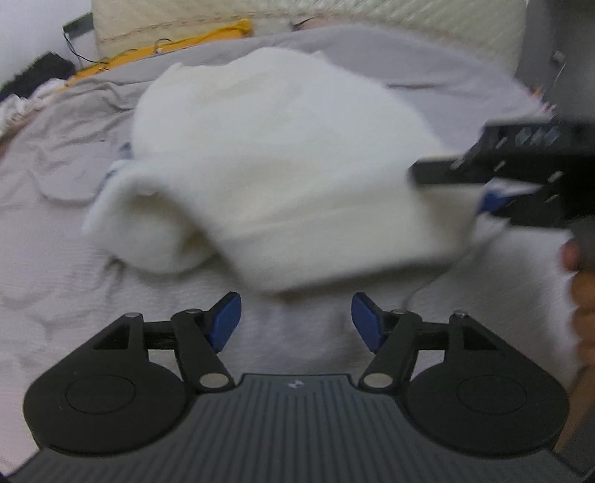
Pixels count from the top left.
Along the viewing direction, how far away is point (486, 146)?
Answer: 14.2 cm
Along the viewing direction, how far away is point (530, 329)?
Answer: 19.5 cm
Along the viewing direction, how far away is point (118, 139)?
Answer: 45.2 cm
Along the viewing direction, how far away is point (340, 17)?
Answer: 80.3 cm
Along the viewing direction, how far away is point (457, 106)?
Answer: 60.6 cm
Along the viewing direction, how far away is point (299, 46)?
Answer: 64.0 cm
